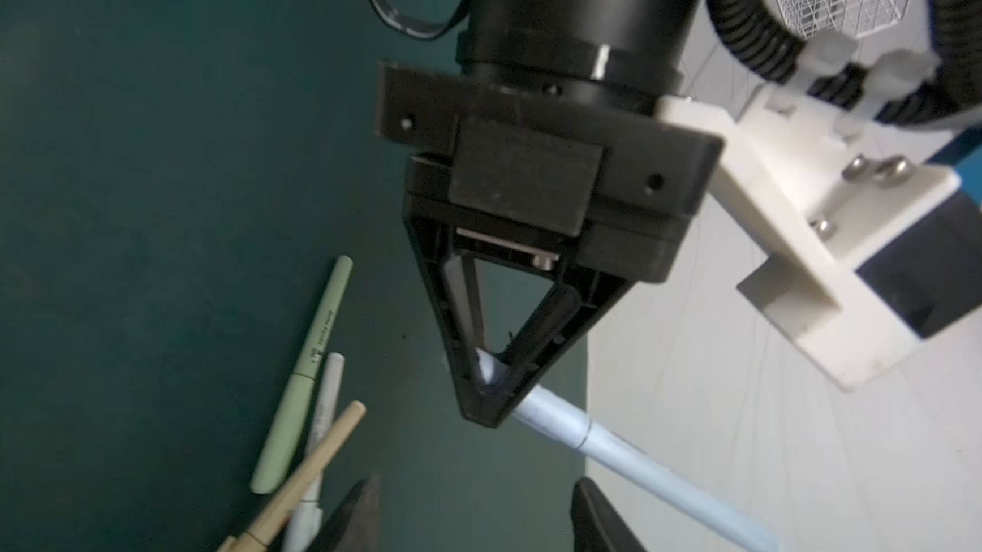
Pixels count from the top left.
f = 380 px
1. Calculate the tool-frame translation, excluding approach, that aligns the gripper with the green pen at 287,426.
Left: 10 cm / down: 7 cm.
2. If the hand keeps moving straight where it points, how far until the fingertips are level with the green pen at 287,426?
9 cm.
